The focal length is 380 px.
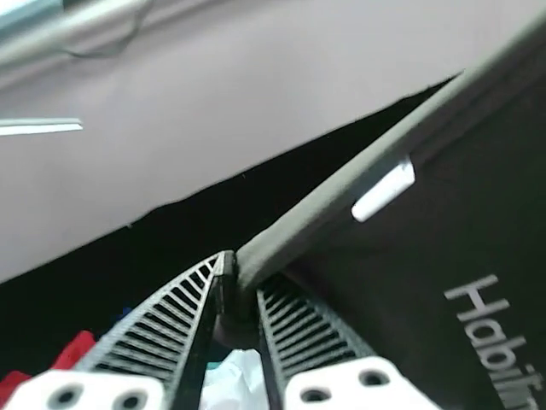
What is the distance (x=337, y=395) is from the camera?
72 mm

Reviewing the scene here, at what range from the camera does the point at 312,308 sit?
4.01 inches

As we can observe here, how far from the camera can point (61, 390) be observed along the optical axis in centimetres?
7.1

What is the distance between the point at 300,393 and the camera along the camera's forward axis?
0.07 metres

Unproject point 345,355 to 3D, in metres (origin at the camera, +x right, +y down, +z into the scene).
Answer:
(0.016, 0.034, 0.086)

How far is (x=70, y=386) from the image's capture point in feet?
0.23

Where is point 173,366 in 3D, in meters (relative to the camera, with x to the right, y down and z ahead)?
(-0.022, 0.036, 0.084)

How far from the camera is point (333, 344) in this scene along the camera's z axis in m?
0.09

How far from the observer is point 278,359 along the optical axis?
87 mm

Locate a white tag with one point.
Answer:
[384,189]

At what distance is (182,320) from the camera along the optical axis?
0.10 m
